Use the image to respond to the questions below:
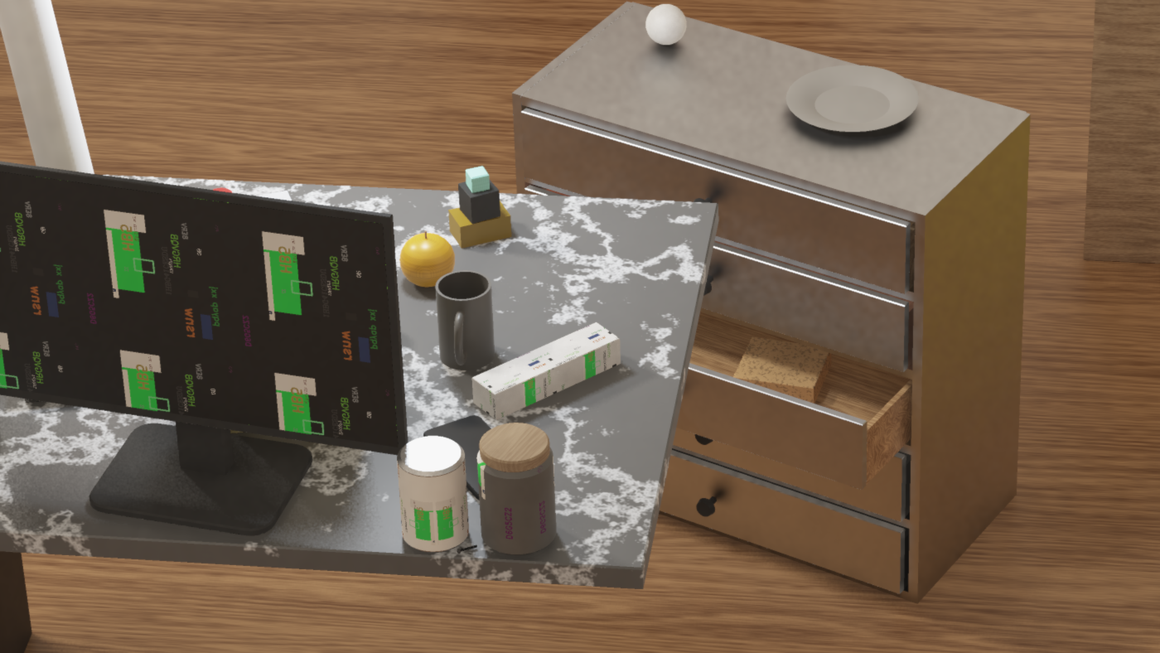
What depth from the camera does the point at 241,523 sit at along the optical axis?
4371 millimetres

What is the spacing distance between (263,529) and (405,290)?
50.9cm

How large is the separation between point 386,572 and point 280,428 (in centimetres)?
19.9

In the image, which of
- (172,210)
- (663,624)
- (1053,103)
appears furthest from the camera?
(1053,103)

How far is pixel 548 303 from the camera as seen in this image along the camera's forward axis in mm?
4741

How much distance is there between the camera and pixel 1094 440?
5783 mm

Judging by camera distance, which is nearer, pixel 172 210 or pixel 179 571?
pixel 172 210

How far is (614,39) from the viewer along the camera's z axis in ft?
18.157

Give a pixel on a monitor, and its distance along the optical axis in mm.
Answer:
(201,335), 4335 mm

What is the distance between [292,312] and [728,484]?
138.5 cm

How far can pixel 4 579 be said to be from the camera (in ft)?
17.470

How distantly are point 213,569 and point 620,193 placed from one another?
805mm

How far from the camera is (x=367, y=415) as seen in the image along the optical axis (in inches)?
170.37

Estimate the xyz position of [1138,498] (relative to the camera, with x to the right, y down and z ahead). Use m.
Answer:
(0.801, 0.247, 5.660)

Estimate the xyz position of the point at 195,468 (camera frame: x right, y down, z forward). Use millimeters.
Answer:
(-434, 161, 4456)

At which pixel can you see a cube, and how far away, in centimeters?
(479, 203), 482.6 centimeters

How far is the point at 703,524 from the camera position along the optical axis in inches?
220.77

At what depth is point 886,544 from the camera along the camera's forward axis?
17.815 feet

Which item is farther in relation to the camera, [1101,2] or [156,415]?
[1101,2]
